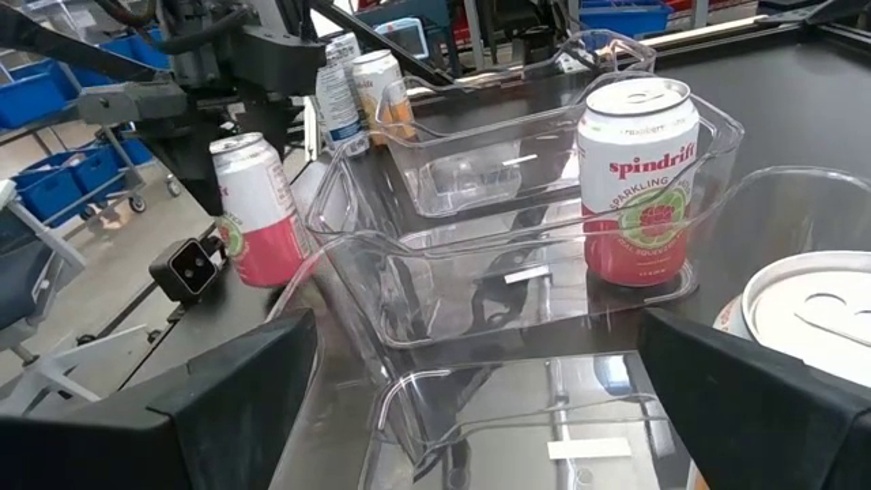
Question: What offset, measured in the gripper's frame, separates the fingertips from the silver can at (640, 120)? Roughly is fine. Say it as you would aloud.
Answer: ten centimetres to the right, four centimetres up, fifteen centimetres forward

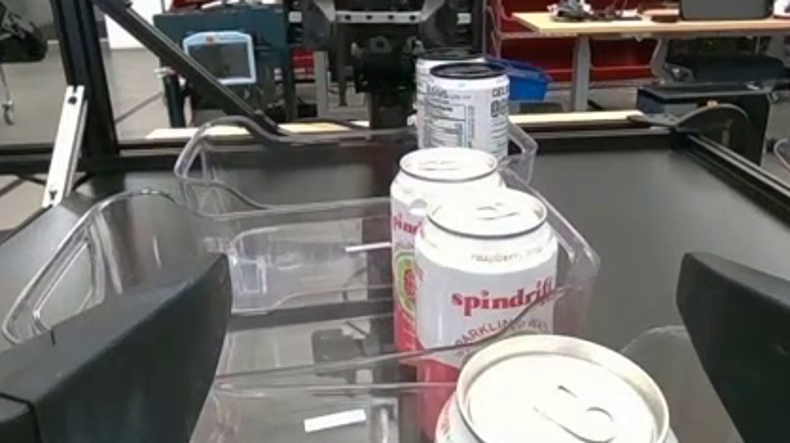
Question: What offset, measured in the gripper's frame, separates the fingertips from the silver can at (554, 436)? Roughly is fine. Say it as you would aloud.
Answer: three centimetres to the right, six centimetres down, three centimetres forward

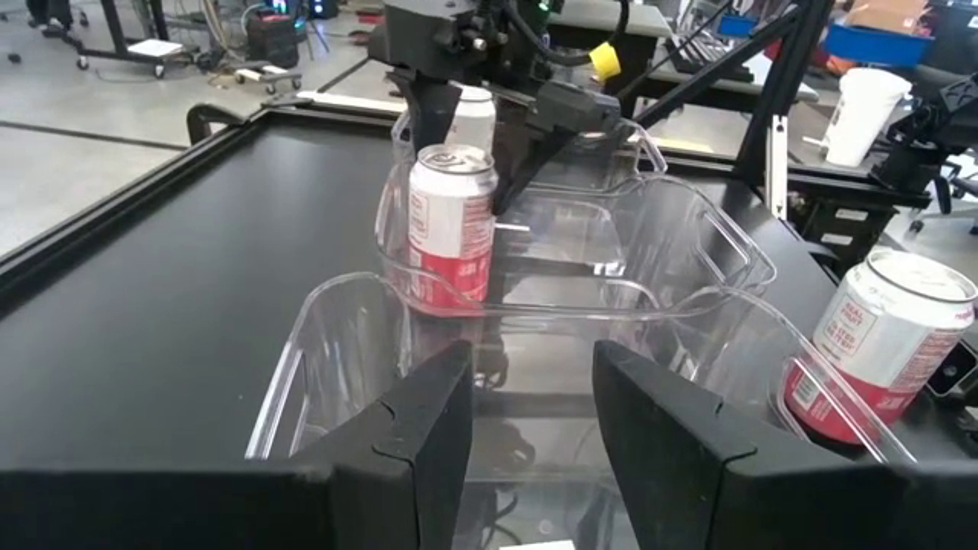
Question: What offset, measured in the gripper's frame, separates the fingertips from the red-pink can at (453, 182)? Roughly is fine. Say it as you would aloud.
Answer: four centimetres to the left, zero centimetres up, twenty-five centimetres forward

